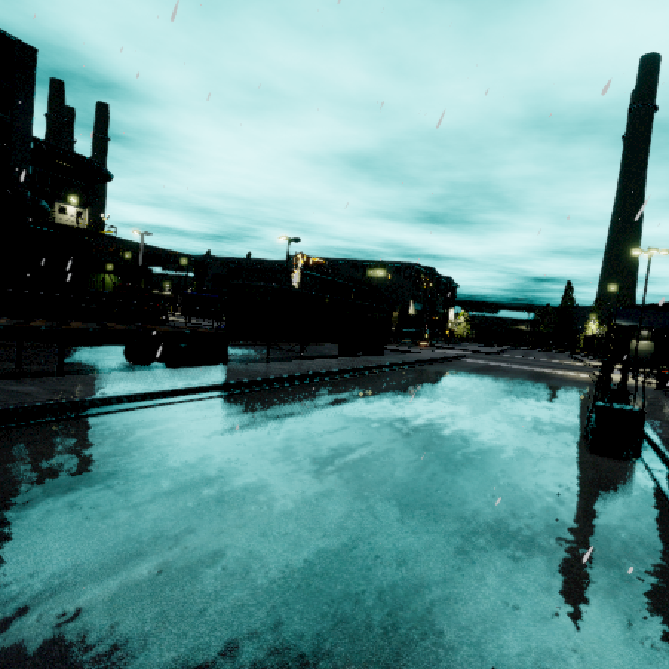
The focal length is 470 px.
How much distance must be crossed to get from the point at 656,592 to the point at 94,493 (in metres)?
6.61

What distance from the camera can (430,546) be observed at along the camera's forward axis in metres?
5.32

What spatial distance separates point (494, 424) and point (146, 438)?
8940 millimetres

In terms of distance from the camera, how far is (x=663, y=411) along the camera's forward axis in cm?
1727

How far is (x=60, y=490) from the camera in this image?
618 cm

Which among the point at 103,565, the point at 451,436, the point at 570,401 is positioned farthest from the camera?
the point at 570,401

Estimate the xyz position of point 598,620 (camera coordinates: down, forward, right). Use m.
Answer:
(2.67, 4.06, 2.44)

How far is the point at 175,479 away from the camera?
6837 mm

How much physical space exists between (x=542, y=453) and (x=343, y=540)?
21.8ft

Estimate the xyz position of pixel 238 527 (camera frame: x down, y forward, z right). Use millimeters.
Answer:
(2262, 5480, -1088)

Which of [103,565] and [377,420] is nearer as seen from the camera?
[103,565]

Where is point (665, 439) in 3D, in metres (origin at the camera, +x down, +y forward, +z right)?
(2.84, 11.63, 8.69)

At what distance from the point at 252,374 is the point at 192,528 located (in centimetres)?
1137

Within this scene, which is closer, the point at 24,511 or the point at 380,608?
the point at 380,608

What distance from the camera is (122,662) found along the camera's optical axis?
331cm

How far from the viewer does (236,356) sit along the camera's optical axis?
26642 mm

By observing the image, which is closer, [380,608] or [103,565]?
[380,608]

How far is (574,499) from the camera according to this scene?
288 inches

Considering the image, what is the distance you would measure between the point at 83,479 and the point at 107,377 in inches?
287

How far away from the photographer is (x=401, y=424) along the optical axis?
38.8 feet

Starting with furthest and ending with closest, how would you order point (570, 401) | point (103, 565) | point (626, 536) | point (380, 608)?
point (570, 401) → point (626, 536) → point (103, 565) → point (380, 608)

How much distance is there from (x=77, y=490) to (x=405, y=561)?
4218mm

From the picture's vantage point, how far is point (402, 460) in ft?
28.5
